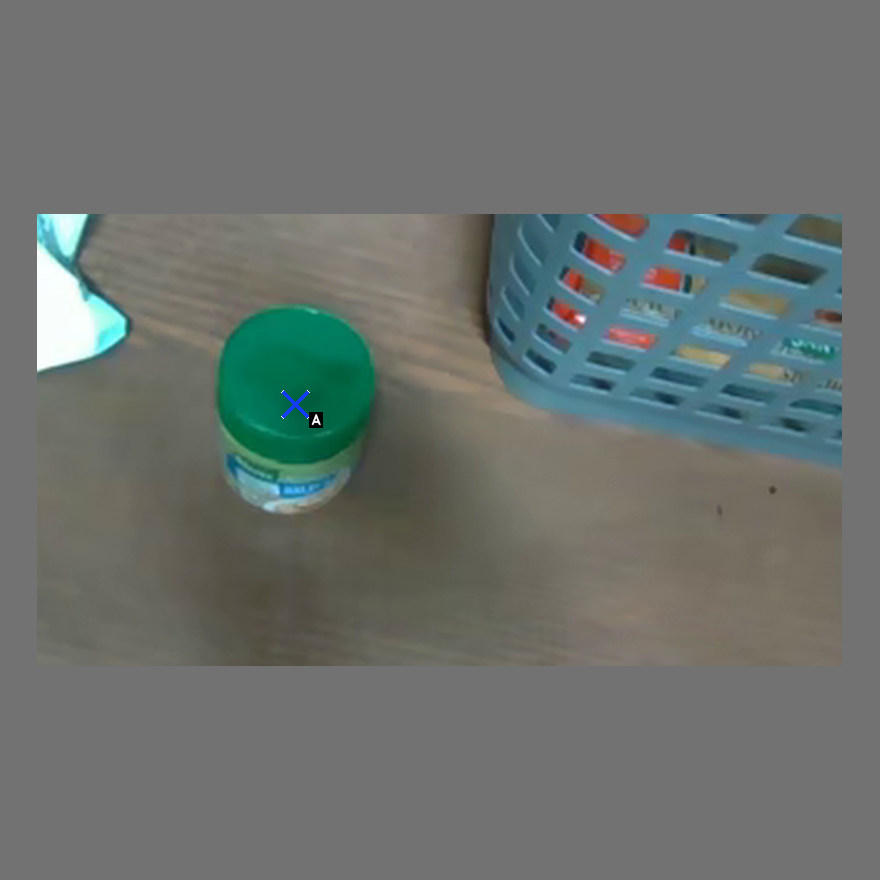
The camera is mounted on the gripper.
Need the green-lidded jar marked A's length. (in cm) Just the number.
9.6
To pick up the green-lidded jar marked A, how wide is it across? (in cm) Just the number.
6.2
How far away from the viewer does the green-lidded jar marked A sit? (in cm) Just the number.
33.1
